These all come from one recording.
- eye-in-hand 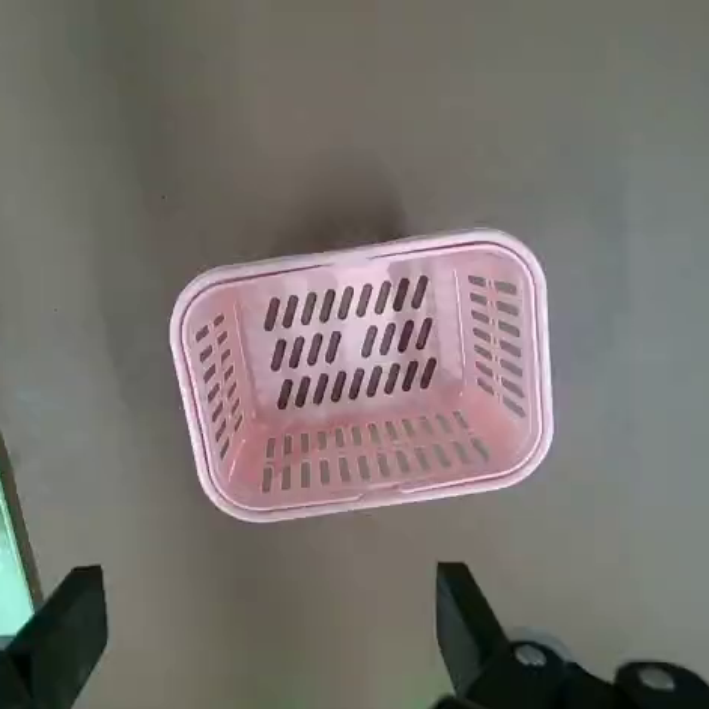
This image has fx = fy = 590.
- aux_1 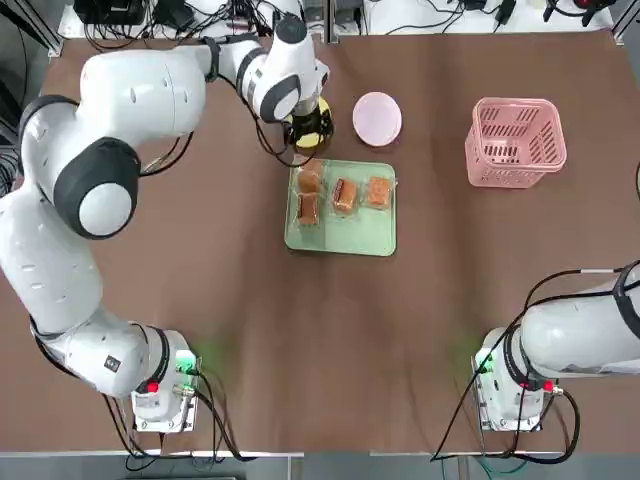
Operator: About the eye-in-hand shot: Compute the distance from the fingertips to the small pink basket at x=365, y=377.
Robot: I'd put it at 44.0 cm.
